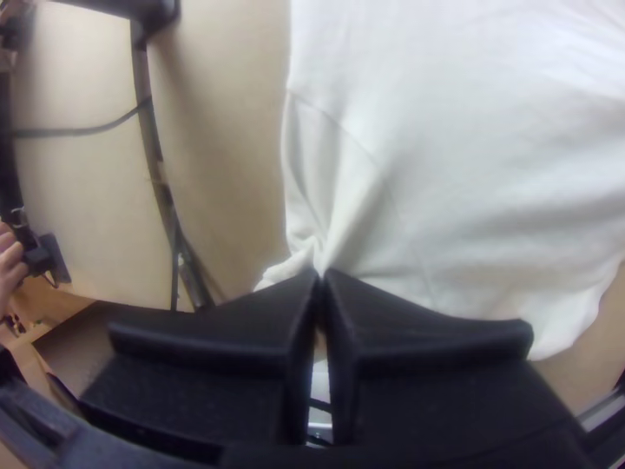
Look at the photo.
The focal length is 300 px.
is the surface at (154, 139) more distant from the lens than the shirt at (462, 173)
A. Yes
B. No
=> A
Between the surface at (351, 69) and the surface at (226, 282), which is at greater depth?
A. the surface at (226, 282)
B. the surface at (351, 69)
=> A
Who is nearer to the camera, the surface at (149, 172) or the surface at (497, 158)?
A. the surface at (149, 172)
B. the surface at (497, 158)
=> B
Estimate the distance from the camera to the surface at (88, 206).
A. 39.0 centimetres
B. 25.4 centimetres
=> B
Could you estimate how far the surface at (385, 76) is from the camera?
A. 6.3 centimetres
B. 13.2 centimetres
C. 27.8 centimetres
=> B
how far apart the shirt at (462, 173) and the surface at (226, 282)
A. 12.5 centimetres
B. 17.9 centimetres
=> B
